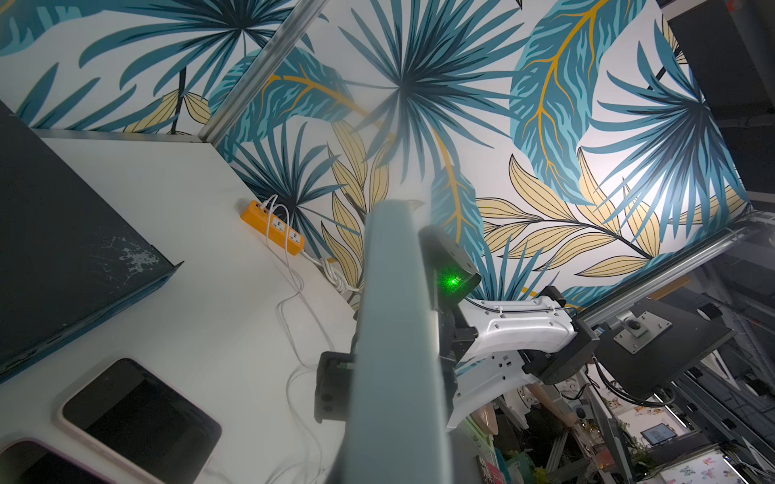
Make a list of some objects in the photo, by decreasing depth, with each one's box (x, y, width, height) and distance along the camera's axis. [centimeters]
white cable: [301, 251, 59, 43]; 76.9 cm
orange power strip: [241, 200, 64, 55]; 62.9 cm
black monitor: [595, 298, 139, 100]; 60.5 cm
black smartphone: [60, 359, 162, 125]; 29.3 cm

